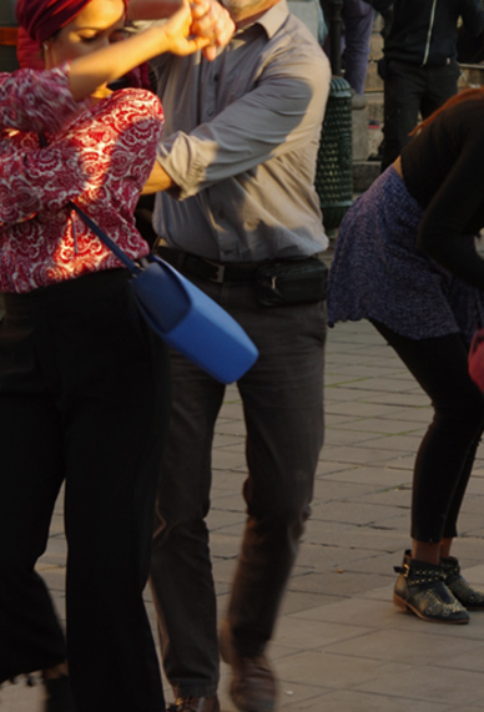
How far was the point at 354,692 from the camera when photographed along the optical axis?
5.07 m

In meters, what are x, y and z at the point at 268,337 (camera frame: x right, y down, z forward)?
(0.06, -0.04, 4.83)

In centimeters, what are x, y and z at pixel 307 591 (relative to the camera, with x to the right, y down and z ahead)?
(19, 67, 602)

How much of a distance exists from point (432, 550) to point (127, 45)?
81.9 inches

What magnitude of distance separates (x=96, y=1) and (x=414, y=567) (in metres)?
2.13

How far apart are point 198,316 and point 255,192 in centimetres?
69

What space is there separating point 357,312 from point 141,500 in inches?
57.0

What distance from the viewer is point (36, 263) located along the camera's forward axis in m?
4.21

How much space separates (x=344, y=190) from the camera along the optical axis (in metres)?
11.9

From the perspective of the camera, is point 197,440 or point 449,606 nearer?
point 197,440

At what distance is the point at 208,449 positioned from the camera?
4884 millimetres

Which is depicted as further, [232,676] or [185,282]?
[232,676]

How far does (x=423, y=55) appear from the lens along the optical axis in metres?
12.8

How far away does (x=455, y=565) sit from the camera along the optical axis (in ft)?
19.1

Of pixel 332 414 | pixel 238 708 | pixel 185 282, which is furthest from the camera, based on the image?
pixel 332 414

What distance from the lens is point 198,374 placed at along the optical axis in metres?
4.79

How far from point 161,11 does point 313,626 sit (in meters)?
1.88

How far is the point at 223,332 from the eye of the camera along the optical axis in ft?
13.8

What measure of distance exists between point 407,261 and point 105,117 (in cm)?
154

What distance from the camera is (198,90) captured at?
481 centimetres

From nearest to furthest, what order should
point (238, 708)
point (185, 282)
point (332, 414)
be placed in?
point (185, 282) < point (238, 708) < point (332, 414)

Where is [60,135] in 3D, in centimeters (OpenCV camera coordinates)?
(-37, -44, 420)

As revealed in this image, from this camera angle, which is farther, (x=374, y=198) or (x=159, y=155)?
(x=374, y=198)
